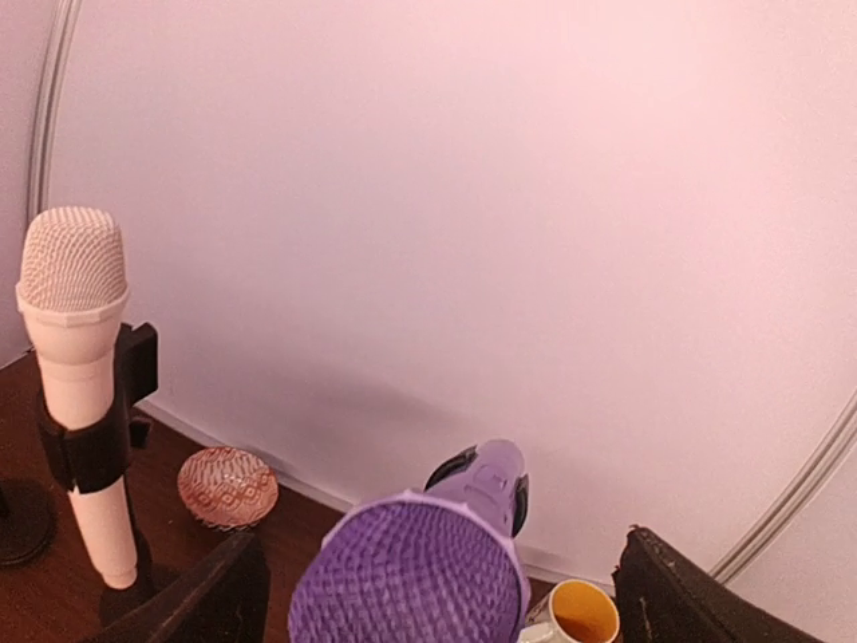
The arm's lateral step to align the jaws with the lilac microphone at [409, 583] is 0.6 centimeters left.
